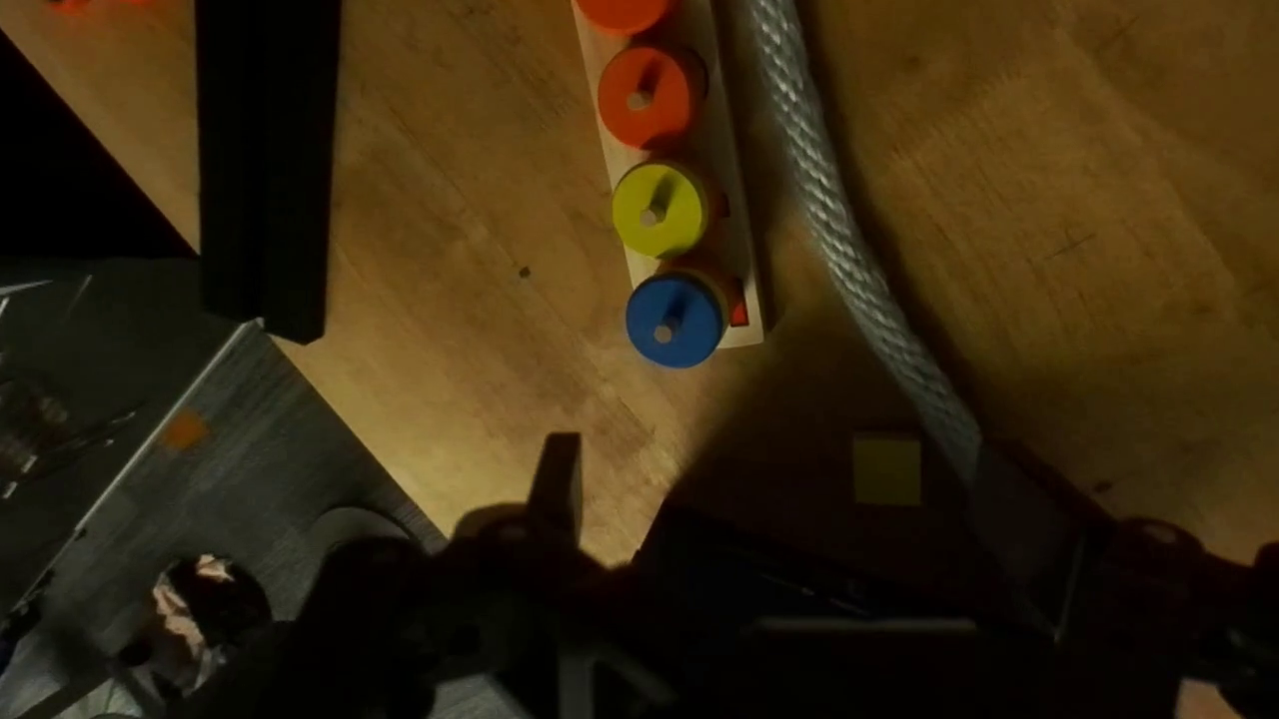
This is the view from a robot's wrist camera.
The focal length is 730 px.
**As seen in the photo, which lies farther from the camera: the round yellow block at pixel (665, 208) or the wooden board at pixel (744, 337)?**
The wooden board

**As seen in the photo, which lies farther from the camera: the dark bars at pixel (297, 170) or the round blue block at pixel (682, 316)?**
The dark bars

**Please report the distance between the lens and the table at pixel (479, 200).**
13.2 inches

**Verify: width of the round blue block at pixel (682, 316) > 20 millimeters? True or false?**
True

